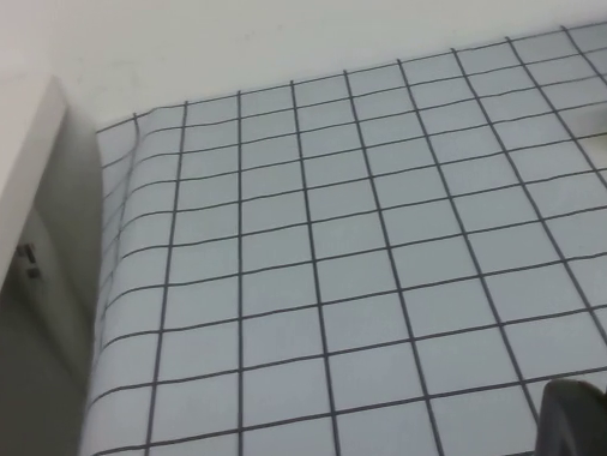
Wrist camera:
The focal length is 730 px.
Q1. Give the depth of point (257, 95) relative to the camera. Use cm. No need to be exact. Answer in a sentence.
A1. In this image, the depth of point (257, 95) is roughly 69 centimeters.

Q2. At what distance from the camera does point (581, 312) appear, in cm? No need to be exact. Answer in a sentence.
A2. The camera is separated from point (581, 312) by 41 centimeters.

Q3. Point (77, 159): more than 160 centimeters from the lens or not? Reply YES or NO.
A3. NO

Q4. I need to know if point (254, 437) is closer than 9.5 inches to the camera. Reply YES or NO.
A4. NO

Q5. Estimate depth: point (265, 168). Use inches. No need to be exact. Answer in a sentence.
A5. Point (265, 168) has a depth from the camera of 23 inches.

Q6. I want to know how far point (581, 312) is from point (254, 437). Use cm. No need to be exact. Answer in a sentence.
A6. Point (581, 312) and point (254, 437) are 20 centimeters apart.

